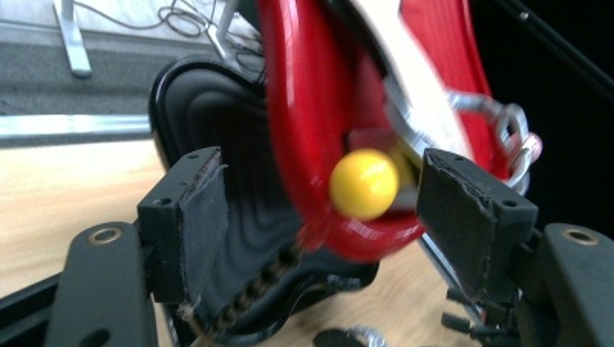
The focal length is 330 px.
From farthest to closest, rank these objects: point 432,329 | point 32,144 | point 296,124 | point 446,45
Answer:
point 32,144, point 432,329, point 446,45, point 296,124

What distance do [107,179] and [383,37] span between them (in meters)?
0.432

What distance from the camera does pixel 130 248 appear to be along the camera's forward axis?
6.5 cm

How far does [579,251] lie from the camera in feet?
0.209

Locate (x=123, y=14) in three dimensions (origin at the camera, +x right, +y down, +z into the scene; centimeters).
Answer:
(-95.3, -82.6, 170.0)

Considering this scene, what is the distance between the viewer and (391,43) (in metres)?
0.168

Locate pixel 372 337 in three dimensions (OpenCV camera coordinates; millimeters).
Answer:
(80, 200, 403)

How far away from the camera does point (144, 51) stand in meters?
1.615

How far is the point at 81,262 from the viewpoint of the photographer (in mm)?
62

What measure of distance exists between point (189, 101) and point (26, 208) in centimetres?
24.4

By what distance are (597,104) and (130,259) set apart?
1184mm

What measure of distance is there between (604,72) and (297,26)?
1.077 meters

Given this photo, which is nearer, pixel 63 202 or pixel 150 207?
pixel 150 207

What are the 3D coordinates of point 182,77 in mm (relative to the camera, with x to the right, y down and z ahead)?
(-126, -98, 334)

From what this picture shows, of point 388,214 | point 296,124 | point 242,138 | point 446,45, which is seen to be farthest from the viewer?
point 242,138

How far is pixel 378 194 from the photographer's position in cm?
14.7

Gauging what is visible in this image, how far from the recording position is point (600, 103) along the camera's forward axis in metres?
0.895

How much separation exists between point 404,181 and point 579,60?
1.065 meters

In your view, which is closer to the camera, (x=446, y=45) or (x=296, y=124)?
(x=296, y=124)

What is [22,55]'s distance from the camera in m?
1.249

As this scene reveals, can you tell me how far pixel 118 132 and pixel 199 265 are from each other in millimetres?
1361

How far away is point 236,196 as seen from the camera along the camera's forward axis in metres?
0.356

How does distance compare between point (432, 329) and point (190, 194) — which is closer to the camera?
point (190, 194)
